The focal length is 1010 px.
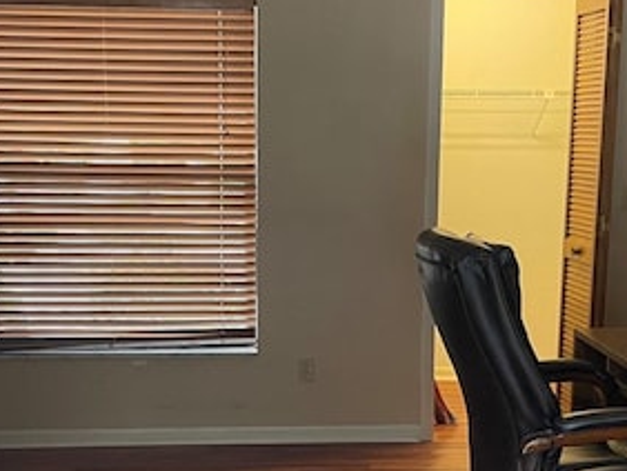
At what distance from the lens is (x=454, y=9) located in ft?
18.6

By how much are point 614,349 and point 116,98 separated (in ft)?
8.16

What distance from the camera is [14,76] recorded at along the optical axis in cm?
452

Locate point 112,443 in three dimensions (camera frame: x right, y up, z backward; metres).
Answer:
(-0.94, -0.98, -4.66)

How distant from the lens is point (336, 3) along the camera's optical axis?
179 inches

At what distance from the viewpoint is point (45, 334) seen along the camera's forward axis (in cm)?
464

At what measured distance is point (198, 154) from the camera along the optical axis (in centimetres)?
463

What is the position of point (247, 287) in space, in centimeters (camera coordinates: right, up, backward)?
(-31, -25, -471)

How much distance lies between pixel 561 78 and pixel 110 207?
267 cm

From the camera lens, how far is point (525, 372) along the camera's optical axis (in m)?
2.53

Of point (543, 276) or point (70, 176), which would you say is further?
point (543, 276)

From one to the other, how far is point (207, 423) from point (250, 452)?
0.27 meters

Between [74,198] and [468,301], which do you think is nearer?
[468,301]

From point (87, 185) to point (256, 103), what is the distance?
2.80 feet

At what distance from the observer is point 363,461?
446cm

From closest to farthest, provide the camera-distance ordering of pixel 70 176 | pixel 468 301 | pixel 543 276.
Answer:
pixel 468 301 < pixel 70 176 < pixel 543 276

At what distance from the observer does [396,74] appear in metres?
4.61

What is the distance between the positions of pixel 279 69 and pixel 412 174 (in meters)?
0.77

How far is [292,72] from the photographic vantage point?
15.0 ft

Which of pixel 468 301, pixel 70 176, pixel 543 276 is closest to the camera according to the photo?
pixel 468 301

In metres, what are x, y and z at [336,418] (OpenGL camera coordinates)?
(0.11, -0.88, -4.76)

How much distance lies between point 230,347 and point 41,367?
88 cm
